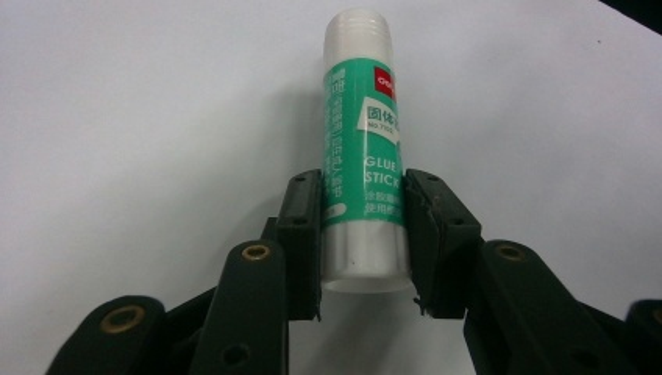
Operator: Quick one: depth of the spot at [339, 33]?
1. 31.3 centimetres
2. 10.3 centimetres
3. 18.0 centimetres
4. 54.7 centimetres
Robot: 2
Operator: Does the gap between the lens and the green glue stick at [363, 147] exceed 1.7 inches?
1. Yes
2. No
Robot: 1
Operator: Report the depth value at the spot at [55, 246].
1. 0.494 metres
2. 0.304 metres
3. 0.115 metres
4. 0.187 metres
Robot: 3
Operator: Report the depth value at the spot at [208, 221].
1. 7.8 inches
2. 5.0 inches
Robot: 2
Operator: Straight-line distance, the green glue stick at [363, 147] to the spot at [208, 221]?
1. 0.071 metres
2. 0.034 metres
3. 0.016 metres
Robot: 1
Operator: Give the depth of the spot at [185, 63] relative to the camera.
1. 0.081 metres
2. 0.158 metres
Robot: 2
